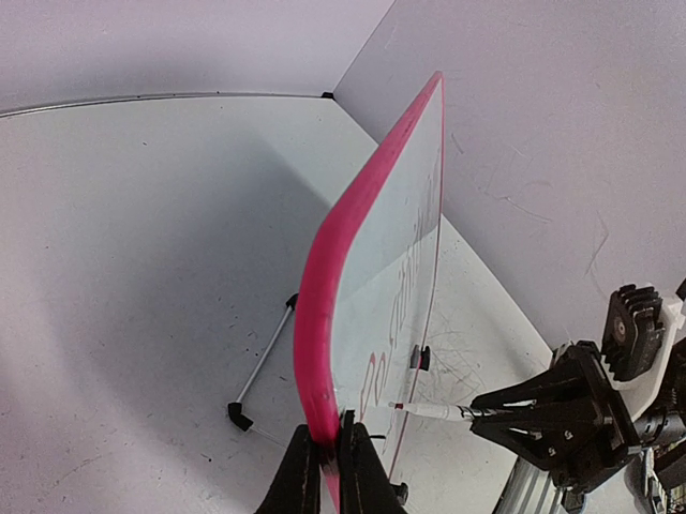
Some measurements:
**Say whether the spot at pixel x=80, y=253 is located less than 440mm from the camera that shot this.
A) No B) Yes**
B)

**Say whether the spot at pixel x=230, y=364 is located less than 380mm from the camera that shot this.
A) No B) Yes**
B)

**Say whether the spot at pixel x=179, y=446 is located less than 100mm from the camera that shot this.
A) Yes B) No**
B)

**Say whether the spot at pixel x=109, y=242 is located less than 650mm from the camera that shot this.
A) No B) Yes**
B)

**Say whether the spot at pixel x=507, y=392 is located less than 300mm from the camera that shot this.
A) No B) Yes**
B)

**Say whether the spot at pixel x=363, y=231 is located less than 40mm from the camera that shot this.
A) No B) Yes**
A)

